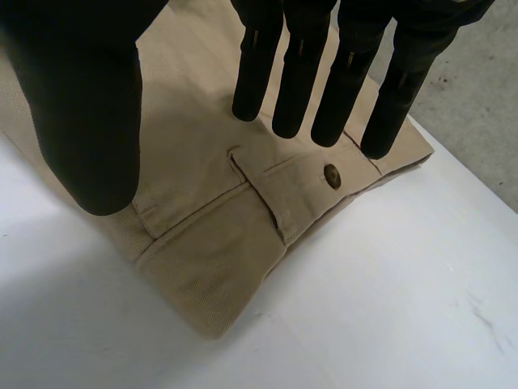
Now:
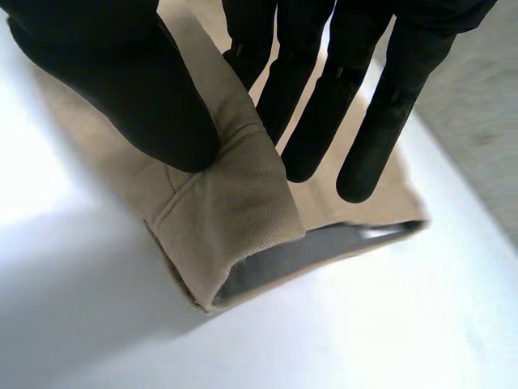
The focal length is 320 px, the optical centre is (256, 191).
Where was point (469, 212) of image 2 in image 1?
[442, 166]
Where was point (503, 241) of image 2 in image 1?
[485, 192]
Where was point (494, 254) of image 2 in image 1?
[478, 209]
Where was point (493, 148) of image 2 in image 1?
[453, 93]
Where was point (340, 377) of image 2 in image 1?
out of view
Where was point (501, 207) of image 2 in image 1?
[475, 157]
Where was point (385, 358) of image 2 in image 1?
out of view
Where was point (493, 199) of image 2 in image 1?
[465, 150]
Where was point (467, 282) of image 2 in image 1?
[454, 247]
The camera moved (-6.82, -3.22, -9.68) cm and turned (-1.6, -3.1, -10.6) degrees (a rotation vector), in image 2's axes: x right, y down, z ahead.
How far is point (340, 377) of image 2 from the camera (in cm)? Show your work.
In image 1: out of view, so can't triangulate
Depth ~ 22.9 cm
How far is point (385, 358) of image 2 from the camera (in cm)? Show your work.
In image 1: out of view, so can't triangulate
Depth ~ 26.3 cm
